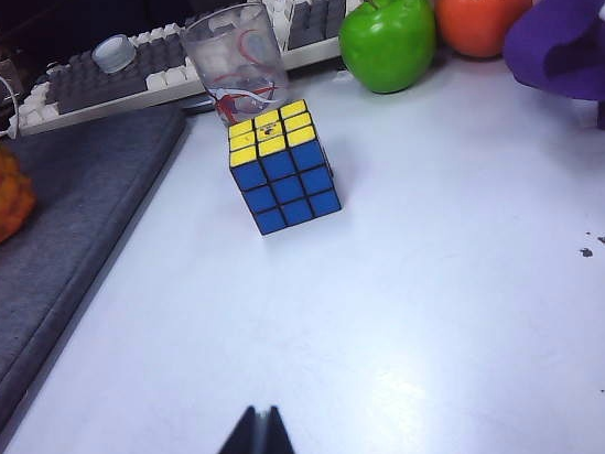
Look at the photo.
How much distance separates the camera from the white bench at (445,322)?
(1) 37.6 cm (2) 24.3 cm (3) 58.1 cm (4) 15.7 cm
2
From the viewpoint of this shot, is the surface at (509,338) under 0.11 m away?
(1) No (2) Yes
1
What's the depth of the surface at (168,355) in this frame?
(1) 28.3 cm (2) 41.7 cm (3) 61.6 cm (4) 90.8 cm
1
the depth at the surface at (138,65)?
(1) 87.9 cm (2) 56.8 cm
2
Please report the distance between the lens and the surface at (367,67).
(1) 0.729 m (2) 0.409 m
2
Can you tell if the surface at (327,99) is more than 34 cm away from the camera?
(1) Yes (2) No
1
